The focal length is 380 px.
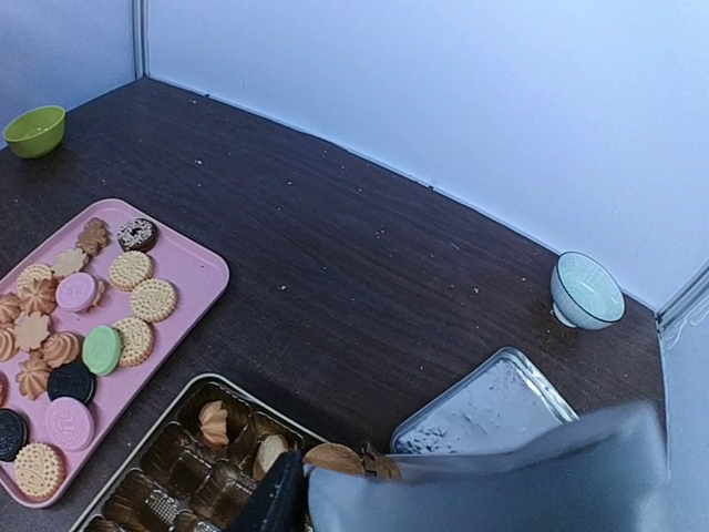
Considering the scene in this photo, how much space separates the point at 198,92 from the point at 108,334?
58.8 centimetres

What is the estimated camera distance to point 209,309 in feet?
1.12

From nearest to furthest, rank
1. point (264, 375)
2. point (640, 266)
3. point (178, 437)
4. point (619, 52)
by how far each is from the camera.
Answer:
point (178, 437)
point (264, 375)
point (619, 52)
point (640, 266)

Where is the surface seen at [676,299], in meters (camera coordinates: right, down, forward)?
(0.552, 0.064, 0.493)

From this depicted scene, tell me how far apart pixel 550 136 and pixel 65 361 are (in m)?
0.62

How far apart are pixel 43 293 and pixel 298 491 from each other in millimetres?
362

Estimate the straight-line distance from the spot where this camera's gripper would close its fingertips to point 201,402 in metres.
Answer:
0.20

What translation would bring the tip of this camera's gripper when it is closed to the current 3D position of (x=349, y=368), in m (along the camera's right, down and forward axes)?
(-0.011, 0.041, 0.242)

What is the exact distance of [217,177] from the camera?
1.554 feet

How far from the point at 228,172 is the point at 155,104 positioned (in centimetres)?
28.0

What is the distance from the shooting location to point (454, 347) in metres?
0.37

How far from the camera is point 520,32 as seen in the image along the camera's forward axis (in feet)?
1.29

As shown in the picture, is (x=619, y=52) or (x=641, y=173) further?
(x=641, y=173)

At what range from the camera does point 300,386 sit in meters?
0.31

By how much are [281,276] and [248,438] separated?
0.19 meters

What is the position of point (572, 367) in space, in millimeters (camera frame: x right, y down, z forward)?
(251, 124, 386)

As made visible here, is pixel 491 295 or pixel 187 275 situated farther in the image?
pixel 491 295

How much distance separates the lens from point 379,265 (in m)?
0.43

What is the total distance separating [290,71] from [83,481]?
0.62 m

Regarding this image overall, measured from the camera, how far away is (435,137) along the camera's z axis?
53.9 centimetres

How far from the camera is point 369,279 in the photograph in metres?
0.41

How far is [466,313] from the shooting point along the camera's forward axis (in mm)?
409

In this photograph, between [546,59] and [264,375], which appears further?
[546,59]

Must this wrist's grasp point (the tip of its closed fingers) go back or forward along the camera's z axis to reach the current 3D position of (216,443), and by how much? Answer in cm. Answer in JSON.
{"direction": "forward", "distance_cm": 13.2}

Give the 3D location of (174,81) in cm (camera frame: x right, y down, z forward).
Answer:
(-39.8, -38.9, 67.3)

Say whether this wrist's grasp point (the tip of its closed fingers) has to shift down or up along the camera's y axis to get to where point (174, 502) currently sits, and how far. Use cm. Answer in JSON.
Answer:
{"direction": "down", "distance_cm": 9.7}

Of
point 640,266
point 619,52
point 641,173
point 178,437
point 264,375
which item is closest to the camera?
point 178,437
